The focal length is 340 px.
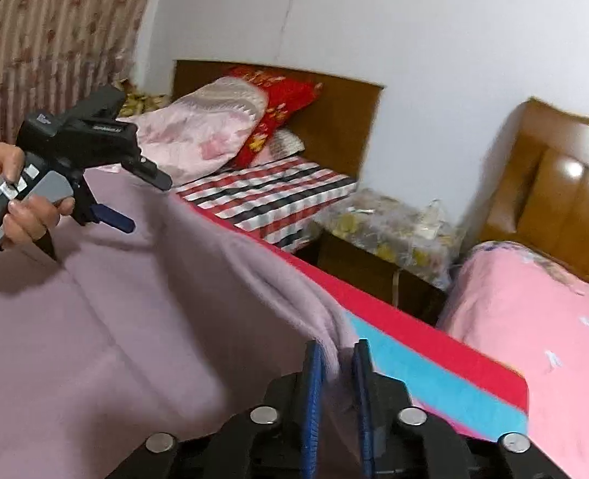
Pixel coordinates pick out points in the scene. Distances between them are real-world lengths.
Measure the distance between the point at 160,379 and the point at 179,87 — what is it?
88.88 inches

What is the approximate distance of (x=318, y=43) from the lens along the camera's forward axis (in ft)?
4.868

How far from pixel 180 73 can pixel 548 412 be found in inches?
97.01

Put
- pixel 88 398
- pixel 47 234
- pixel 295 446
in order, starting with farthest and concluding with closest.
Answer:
1. pixel 47 234
2. pixel 88 398
3. pixel 295 446

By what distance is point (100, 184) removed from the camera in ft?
1.092

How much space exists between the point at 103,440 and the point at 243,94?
1.405 metres

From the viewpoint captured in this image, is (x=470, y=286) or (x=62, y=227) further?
(x=470, y=286)

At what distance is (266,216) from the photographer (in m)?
1.059

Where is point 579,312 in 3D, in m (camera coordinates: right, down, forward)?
(0.797, 0.190, 0.680)

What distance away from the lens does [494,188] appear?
1.235 m

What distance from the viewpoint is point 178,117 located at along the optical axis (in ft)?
4.818

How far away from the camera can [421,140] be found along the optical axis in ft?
4.456

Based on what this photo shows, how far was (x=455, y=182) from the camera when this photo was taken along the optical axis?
4.355ft

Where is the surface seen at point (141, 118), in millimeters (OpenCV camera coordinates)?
(-793, -627, 1526)

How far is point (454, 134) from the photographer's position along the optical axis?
1270mm

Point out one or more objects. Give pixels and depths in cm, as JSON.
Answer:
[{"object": "mauve pants", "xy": [62, 372], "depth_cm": 21.0}, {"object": "striped blanket", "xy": [442, 372], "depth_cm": 31.6}]

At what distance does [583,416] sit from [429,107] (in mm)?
1290

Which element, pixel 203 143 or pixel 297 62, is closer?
pixel 203 143
